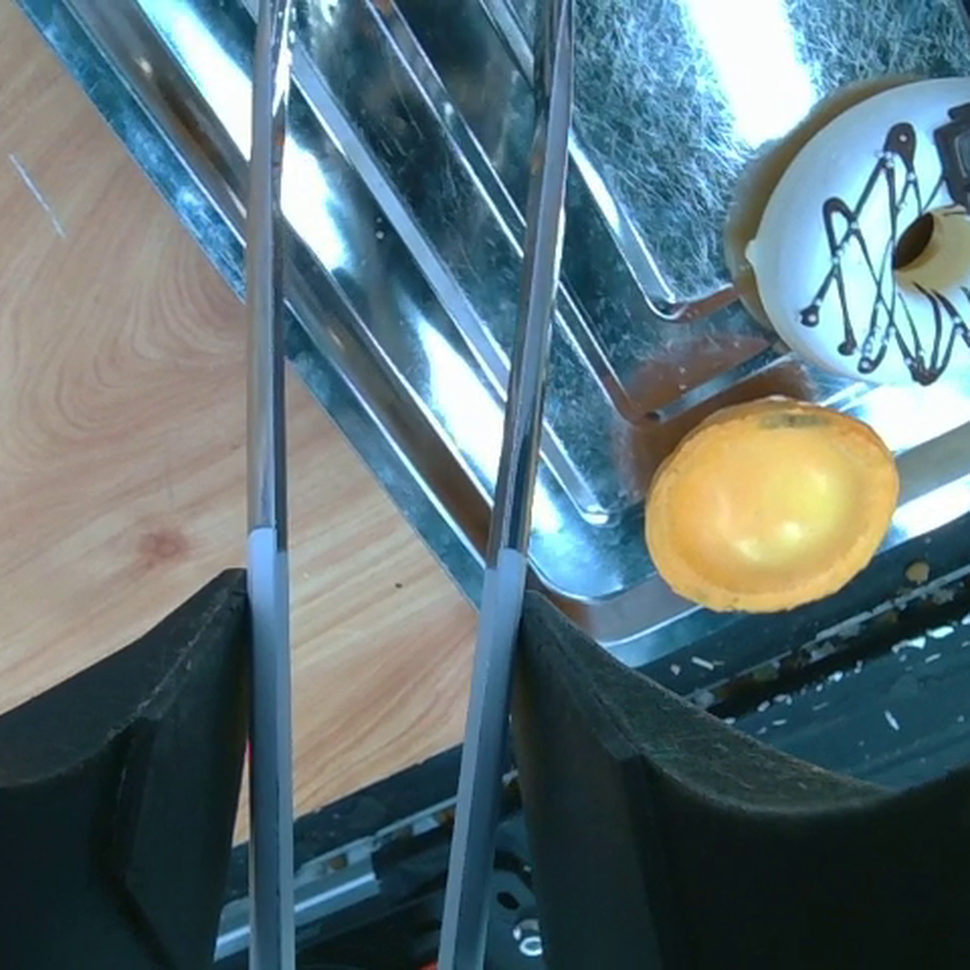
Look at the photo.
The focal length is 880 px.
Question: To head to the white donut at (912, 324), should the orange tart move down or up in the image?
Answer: up

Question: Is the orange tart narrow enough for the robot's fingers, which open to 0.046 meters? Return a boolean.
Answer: false

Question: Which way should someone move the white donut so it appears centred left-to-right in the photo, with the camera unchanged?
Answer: left

